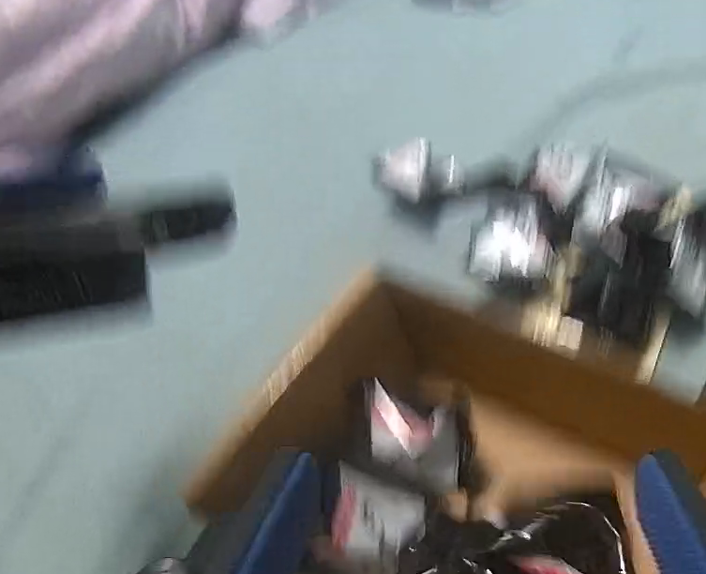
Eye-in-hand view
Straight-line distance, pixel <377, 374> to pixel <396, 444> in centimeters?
4.2 cm
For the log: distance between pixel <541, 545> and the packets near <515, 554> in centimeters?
1.2 cm
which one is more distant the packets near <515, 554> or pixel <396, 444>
pixel <396, 444>
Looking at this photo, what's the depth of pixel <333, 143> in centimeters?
48.6 cm
